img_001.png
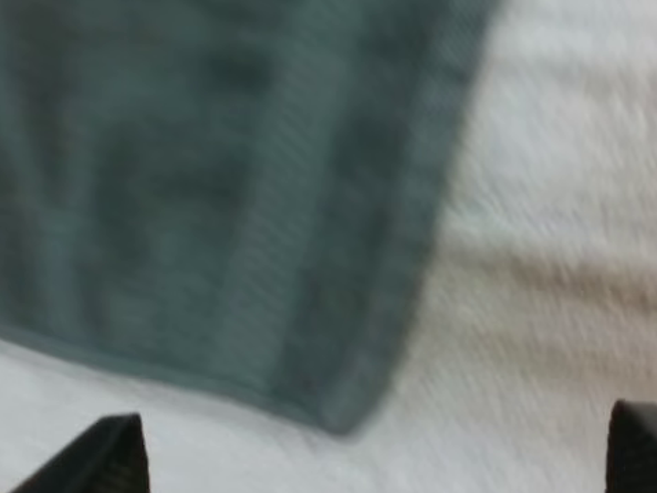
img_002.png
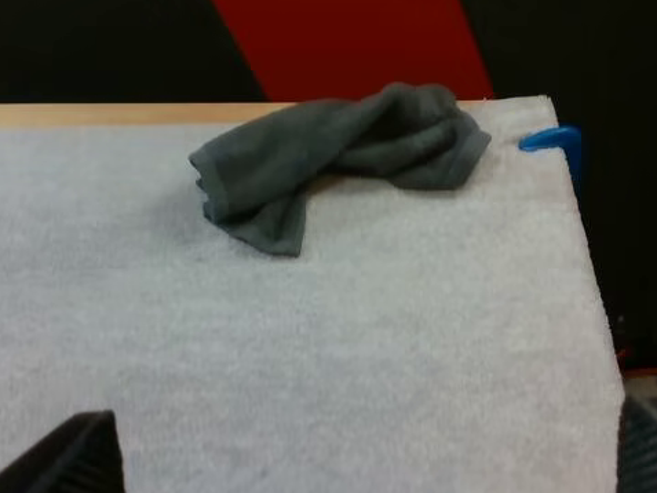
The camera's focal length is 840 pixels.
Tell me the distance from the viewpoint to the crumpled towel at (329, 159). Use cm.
68.5 centimetres.
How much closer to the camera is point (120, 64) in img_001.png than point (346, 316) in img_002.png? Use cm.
25.8 centimetres.
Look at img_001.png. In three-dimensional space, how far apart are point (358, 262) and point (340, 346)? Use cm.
3.2 centimetres.
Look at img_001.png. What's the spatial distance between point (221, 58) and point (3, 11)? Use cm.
9.5 centimetres.
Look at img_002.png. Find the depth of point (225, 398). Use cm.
53.5 centimetres.
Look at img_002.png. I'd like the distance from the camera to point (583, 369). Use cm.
54.2 centimetres.
